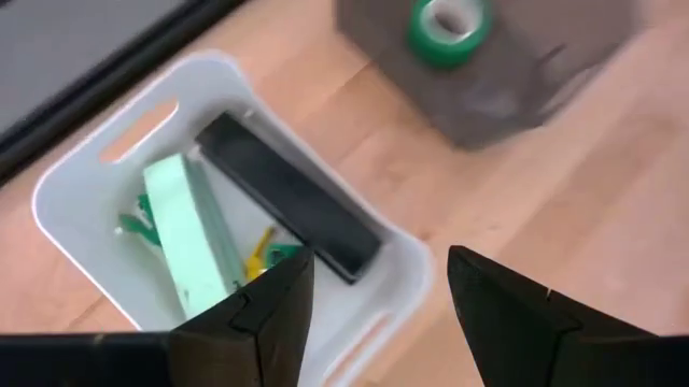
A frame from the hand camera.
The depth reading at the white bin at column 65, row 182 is 0.201 m.
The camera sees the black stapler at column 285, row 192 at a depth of 0.219 m.
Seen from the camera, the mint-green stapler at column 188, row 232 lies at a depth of 0.209 m.
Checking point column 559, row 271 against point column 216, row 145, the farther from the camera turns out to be point column 559, row 271.
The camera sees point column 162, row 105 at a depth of 0.241 m.
